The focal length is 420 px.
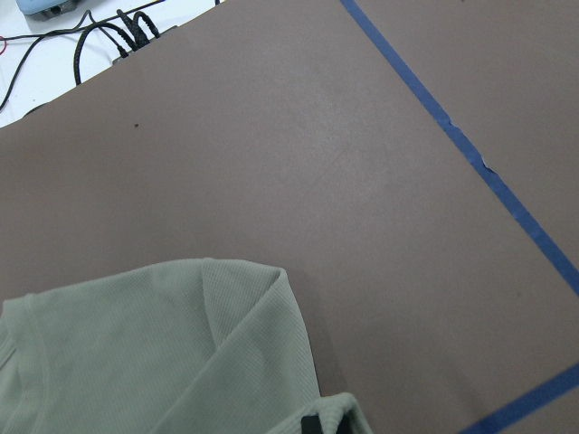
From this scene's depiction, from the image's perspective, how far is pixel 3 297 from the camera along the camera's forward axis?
1.103ft

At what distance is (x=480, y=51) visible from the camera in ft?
1.076

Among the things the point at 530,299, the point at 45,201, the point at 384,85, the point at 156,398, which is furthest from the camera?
the point at 45,201

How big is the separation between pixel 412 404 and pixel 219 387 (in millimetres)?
123

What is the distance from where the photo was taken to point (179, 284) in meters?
0.308

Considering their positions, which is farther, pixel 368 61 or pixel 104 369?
pixel 368 61

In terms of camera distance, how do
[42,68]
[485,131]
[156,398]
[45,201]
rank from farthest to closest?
[42,68] > [45,201] > [485,131] > [156,398]

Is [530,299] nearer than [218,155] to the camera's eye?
Yes

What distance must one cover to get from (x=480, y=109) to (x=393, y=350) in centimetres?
18.7

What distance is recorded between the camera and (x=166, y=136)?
36.0cm

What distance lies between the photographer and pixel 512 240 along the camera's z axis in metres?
0.275

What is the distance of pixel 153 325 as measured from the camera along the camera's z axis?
0.302m

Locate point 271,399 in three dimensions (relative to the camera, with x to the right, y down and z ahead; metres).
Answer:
(-0.012, 0.118, 0.269)

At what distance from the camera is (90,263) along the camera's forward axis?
13.03 inches

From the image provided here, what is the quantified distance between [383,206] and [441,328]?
0.297 feet

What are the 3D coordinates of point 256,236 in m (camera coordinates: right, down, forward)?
(-0.025, 0.015, 0.311)

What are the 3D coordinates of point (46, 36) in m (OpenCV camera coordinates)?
(-0.345, -0.254, 0.590)

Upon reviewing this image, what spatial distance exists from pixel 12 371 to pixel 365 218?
0.285 metres

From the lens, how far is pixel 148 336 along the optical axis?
30.0 centimetres

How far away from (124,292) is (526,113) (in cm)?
32.5

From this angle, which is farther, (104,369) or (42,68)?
(42,68)

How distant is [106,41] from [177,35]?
8.79 inches

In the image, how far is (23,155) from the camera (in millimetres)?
384
